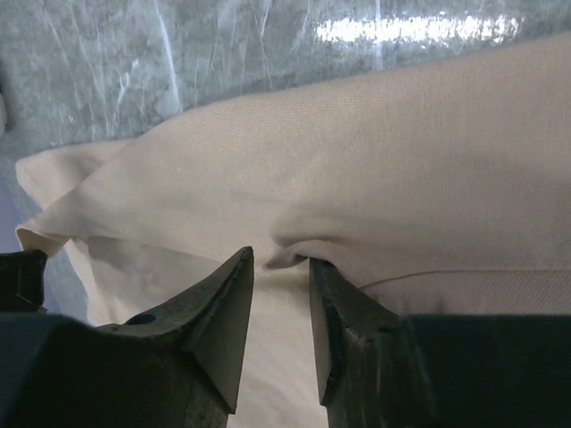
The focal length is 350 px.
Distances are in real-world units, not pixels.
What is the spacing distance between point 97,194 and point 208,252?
101mm

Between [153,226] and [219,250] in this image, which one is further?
[153,226]

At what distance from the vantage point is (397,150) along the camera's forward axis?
10.4cm

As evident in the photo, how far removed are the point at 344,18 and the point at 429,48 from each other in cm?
2.9

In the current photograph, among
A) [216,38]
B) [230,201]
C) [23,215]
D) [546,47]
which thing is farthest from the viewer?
[23,215]

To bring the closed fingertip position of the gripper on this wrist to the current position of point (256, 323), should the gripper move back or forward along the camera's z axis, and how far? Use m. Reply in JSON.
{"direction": "forward", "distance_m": 0.052}

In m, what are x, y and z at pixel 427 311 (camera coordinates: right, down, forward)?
(0.048, 0.035, 0.123)

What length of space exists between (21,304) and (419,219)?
0.323 meters

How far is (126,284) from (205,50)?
243mm

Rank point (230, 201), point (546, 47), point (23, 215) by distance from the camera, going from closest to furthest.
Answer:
point (546, 47), point (230, 201), point (23, 215)

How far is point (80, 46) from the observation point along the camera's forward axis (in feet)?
0.715

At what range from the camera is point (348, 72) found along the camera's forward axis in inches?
4.44

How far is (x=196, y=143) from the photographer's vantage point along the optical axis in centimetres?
15.8

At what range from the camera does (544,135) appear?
0.273 feet

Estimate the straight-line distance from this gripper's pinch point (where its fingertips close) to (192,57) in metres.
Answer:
0.097

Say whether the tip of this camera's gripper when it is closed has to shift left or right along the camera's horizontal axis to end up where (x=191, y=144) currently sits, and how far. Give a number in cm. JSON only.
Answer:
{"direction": "left", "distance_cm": 4.1}

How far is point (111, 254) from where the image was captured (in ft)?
1.027

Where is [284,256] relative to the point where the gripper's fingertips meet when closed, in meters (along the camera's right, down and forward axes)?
(0.002, 0.001, 0.005)

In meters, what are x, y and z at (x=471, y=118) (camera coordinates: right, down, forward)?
(0.046, -0.024, 0.090)

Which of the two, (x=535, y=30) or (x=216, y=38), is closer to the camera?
(x=535, y=30)

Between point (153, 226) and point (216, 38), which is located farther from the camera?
point (153, 226)

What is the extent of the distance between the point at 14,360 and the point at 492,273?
116 mm

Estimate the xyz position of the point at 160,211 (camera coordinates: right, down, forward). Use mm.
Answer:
(-79, 0, 208)

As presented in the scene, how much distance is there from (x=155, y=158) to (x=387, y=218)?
126mm

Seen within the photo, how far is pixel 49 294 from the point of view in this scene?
645 millimetres

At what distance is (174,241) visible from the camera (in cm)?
22.0

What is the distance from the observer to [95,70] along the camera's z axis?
217 mm
